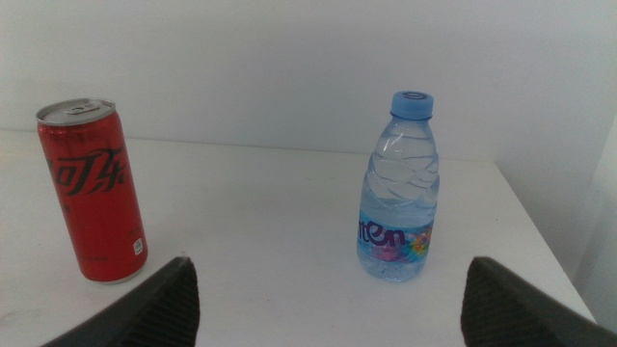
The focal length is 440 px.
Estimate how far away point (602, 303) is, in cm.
58.3
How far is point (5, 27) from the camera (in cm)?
62.7
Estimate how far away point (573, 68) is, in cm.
56.4
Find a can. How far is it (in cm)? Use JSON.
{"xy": [93, 193], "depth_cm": 33.1}
